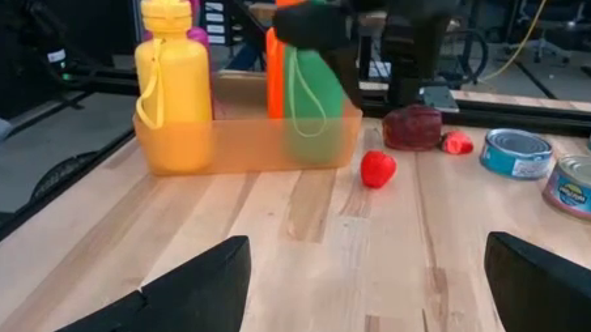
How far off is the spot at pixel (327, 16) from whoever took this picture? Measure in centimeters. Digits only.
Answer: 32.3
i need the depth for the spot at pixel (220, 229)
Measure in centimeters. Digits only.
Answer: 40.7
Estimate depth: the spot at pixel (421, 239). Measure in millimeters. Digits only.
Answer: 395
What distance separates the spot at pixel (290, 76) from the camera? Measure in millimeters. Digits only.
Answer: 493
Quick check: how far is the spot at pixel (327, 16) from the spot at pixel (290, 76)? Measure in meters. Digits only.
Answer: 0.173
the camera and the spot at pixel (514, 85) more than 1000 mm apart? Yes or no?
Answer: Yes
